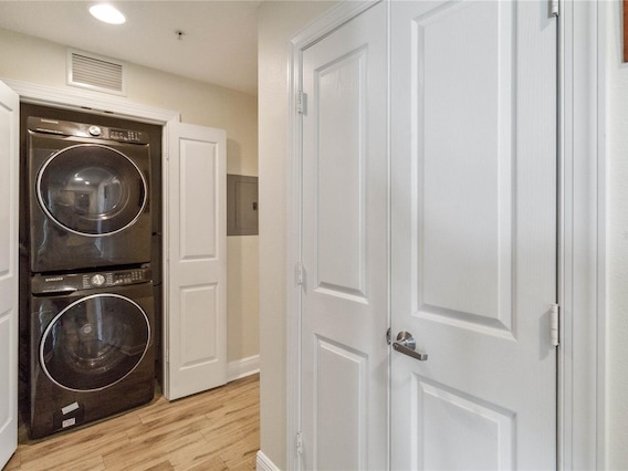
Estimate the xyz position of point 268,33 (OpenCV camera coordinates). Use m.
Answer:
(-0.24, -1.05, 1.70)

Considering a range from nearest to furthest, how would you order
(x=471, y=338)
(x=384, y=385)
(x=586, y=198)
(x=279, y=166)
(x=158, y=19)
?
(x=586, y=198) → (x=471, y=338) → (x=384, y=385) → (x=279, y=166) → (x=158, y=19)

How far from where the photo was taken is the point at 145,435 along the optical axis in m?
2.16

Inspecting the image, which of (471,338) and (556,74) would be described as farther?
(471,338)

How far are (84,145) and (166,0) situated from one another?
3.64 ft

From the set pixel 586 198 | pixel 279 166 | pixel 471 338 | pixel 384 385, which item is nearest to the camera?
pixel 586 198

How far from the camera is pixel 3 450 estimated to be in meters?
1.83

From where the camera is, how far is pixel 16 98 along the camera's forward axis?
6.44 ft

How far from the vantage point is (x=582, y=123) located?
2.38 feet

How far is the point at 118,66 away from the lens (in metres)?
2.44

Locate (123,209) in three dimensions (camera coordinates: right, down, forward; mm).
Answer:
(-1394, -190, 2371)

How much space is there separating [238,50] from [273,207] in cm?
137

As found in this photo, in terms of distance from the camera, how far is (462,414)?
0.94m

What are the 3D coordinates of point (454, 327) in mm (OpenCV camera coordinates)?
(405, 266, 949)

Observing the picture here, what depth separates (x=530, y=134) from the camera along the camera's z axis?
0.80 m

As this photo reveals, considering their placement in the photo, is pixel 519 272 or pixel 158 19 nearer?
pixel 519 272

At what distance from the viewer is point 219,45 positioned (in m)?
2.24

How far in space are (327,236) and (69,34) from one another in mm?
2227

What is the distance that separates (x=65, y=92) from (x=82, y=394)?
2065 mm

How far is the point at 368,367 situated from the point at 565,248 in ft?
2.44

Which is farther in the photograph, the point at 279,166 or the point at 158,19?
the point at 158,19

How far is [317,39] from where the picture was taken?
4.55 ft

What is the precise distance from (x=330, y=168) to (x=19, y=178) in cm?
216
